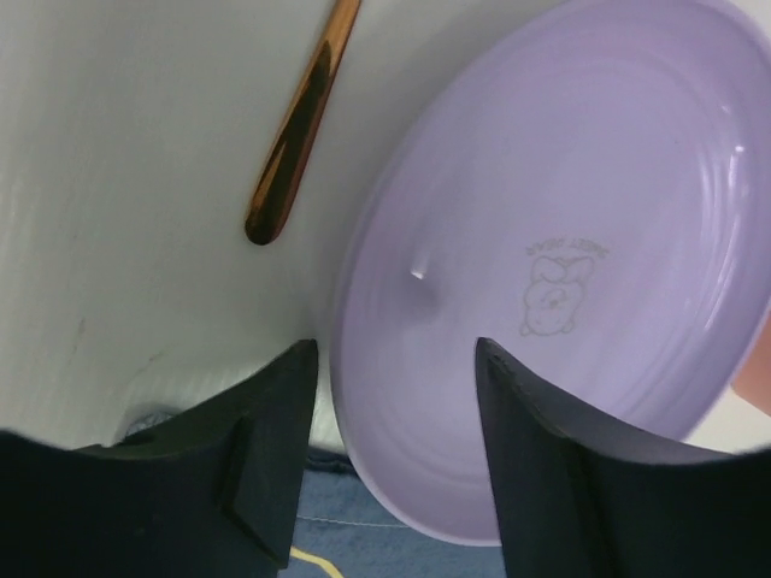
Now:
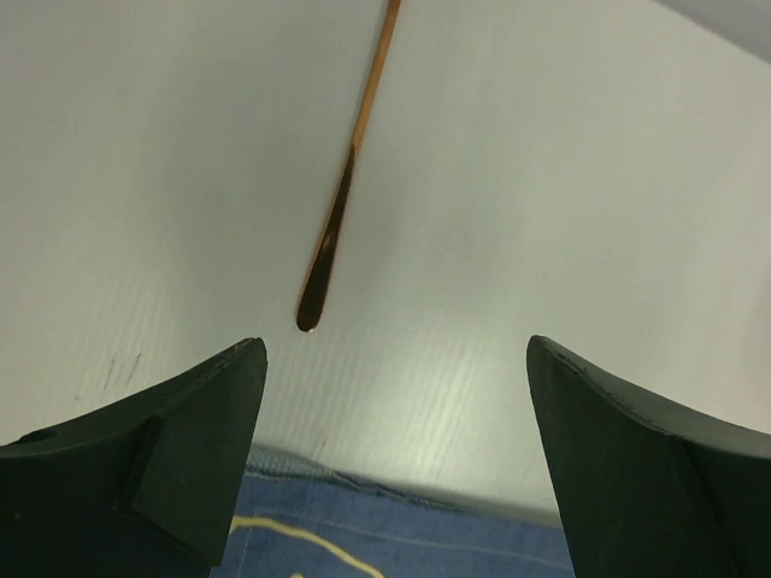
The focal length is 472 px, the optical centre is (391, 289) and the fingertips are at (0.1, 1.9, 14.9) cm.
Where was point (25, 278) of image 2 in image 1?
out of view
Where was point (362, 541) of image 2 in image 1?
[313, 529]
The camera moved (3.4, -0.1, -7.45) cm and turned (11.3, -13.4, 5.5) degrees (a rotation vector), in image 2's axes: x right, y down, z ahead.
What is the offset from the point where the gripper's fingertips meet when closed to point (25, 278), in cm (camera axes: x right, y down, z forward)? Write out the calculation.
Same point in image 1: out of view, so can't triangulate
Estimated depth ≈ 18.9 cm
Right of the camera ≈ -14.9 cm
Down from the camera ≈ -0.5 cm
From the fingertips = (right, down, depth) - fingertips = (-14.9, -0.5, 18.9) - (0.1, 1.9, 14.9) = (-15.0, -2.4, 4.0) cm
Would closing now pinch that exact spot? no
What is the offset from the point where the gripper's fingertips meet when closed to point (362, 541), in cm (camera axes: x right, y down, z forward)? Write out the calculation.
Same point in image 1: (313, 529)
Lens distortion: small
Corrected for the turn = (313, 529) rotated by (-11.3, 13.4, -5.5) degrees = (453, 661)
Parallax in y = 661 - 541 = 120 px
Pixels from centre = 661 - 289 = 372 px
Depth = (focal length × move down - pixels from centre × move ahead) / parallax = (472 × (-0.1) - 372 × (-7.45)) / 120 = (-47.2 - (-2771.4)) / 120 = 2724.2 / 120 = 22.7 cm
Right of the camera = (x - centre x) × depth / focal length = (362 - 391) × 22.7 / 472 = -1.4 cm
Down from the camera = (y - centre y) × depth / focal length = (541 - 289) × 22.7 / 472 = 12.1 cm
From the fingertips = (right, down, depth) - fingertips = (-1.4, 12.1, 22.7) - (0.1, 1.9, 14.9) = (-1.5, 10.2, 7.8) cm
Would closing now pinch that exact spot? no
